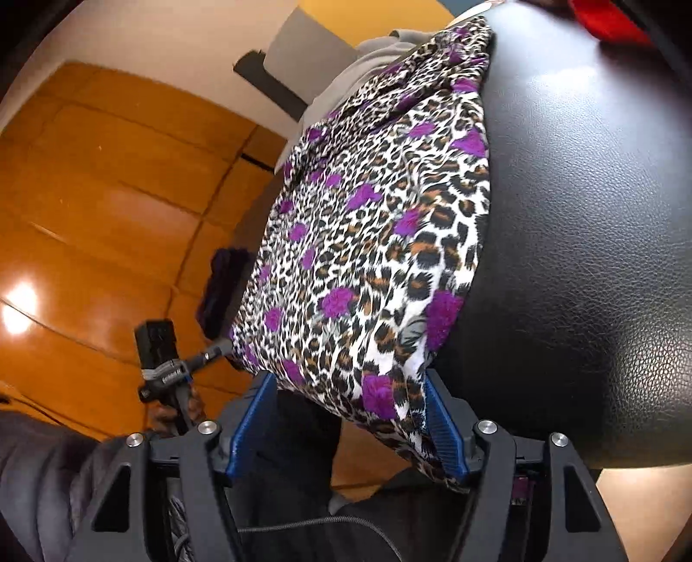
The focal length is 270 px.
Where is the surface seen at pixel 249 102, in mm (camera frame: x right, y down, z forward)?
(-563, -1193, 1209)

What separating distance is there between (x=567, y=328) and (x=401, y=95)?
0.292 metres

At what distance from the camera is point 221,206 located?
1.224 m

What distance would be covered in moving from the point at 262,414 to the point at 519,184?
17.7 centimetres

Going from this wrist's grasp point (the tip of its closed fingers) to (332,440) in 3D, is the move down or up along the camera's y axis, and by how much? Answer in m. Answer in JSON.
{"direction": "down", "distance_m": 0.172}

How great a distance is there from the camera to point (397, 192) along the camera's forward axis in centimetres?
19.4

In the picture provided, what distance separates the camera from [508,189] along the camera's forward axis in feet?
0.420

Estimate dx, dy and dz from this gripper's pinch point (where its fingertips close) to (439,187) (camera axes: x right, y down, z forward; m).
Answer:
(0.062, -0.111, 0.028)

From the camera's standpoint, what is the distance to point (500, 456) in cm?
5.5

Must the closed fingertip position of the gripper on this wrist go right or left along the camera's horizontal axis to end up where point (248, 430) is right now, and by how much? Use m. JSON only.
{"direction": "left", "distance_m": 0.032}

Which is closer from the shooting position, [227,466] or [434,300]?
[227,466]

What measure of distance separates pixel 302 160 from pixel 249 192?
3.554ft

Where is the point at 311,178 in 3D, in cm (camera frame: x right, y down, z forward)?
(-4.7, -18.2, 36.6)

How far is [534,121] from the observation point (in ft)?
0.380

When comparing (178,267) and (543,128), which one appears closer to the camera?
(543,128)

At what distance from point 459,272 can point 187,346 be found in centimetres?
124.4

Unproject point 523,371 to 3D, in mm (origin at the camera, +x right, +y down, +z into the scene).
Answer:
(79, 31, 96)

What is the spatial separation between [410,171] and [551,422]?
0.192 meters

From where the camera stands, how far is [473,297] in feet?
0.427

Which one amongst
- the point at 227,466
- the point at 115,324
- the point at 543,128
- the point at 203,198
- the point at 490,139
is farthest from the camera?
the point at 203,198

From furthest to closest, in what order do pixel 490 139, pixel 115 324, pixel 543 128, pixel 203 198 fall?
pixel 203 198, pixel 115 324, pixel 490 139, pixel 543 128

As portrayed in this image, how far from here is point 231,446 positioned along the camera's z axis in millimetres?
67

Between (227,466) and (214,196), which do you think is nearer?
(227,466)

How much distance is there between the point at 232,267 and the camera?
0.621 meters

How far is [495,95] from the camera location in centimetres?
14.9

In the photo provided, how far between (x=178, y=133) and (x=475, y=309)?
1663 mm

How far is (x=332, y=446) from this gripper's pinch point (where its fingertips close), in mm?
291
